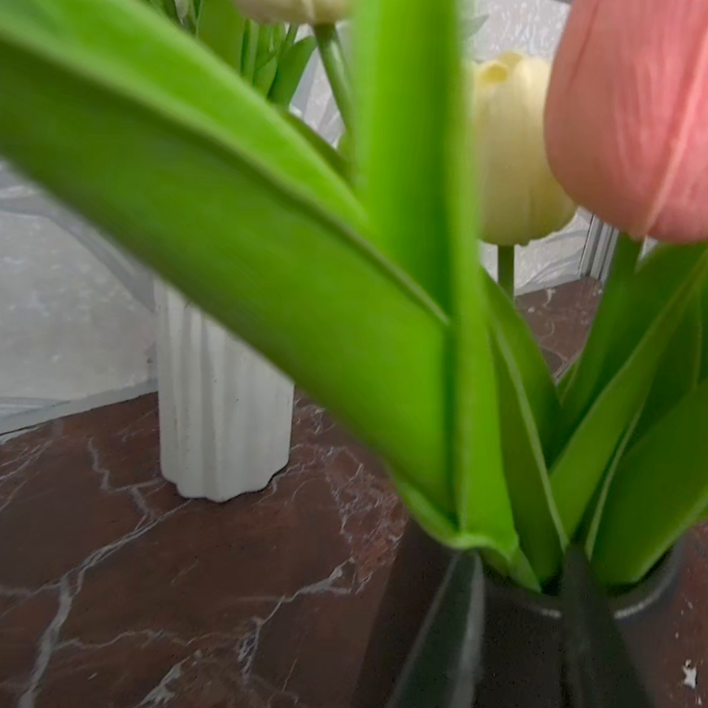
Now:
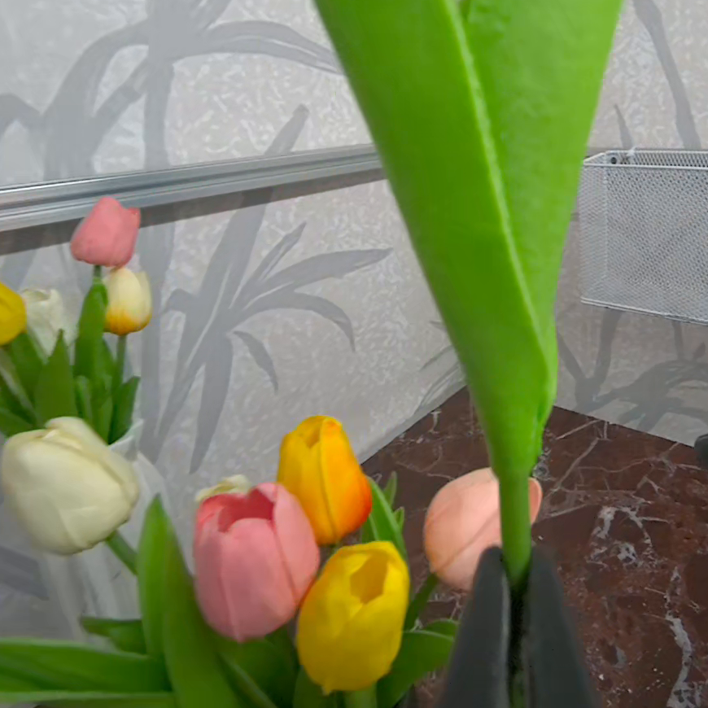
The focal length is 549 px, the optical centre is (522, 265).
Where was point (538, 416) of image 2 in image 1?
moved
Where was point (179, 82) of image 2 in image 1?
out of view
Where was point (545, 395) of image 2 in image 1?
moved
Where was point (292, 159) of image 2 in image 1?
out of view
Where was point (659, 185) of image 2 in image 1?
out of view
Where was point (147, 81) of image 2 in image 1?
out of view
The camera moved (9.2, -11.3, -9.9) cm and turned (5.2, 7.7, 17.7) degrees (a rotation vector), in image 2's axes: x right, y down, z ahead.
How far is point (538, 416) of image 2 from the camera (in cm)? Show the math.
Match in image 1: it moved, so can't triangulate
Depth ≈ 7.9 cm
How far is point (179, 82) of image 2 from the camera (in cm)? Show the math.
Match in image 1: out of view, so can't triangulate
Depth ≈ 54.7 cm
